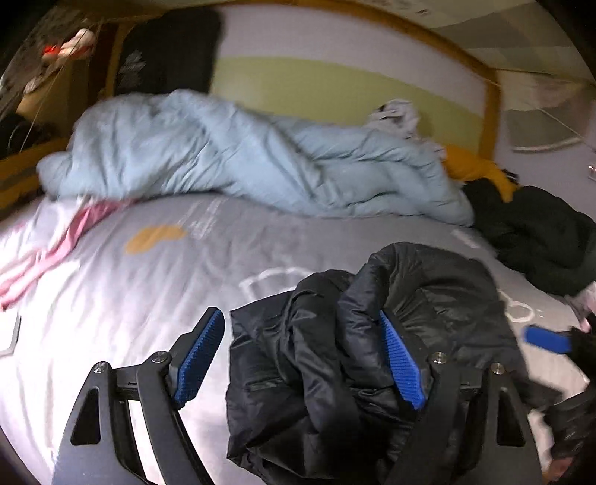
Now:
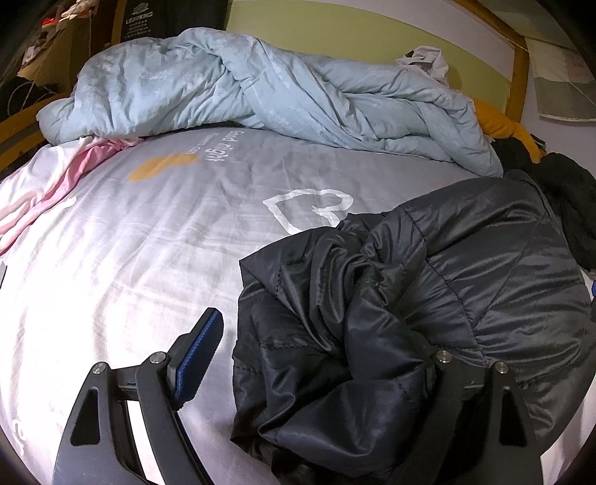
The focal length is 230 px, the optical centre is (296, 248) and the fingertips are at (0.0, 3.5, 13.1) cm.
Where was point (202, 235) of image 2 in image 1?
[192, 315]
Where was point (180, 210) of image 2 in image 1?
[173, 291]
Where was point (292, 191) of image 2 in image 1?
[264, 271]
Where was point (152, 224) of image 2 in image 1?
[152, 302]
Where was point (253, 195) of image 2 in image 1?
[231, 276]
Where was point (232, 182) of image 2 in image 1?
[214, 262]
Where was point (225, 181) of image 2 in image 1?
[208, 261]
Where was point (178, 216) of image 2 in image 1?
[172, 297]
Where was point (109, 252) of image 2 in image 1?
[121, 324]
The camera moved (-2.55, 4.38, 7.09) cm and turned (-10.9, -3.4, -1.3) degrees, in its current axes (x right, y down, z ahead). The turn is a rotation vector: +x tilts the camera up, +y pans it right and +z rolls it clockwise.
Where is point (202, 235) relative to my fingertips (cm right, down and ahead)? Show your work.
Match in image 1: (192, 315)
Lens distortion: too large to triangulate
Depth by eye: about 21.1 cm
Right of the camera: about -9.2 cm
Down from the camera: about -1.3 cm
Offset = (right, down, depth) - fingertips = (-9.2, -1.3, 21.1) - (0.0, 3.5, 13.1) = (-9.2, -4.8, 8.0) cm
Would the fingertips close on that exact spot? no
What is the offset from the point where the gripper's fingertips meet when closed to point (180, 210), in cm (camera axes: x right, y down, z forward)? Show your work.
Match in image 1: (173, 291)
Lens distortion: too large to triangulate
Depth by eye: about 23.9 cm
Right of the camera: about -13.5 cm
Down from the camera: about -4.4 cm
Offset = (right, down, depth) - fingertips = (-13.5, -4.4, 23.9) - (0.0, 3.5, 13.1) = (-13.5, -7.9, 10.8) cm
Would the fingertips close on that exact spot? no
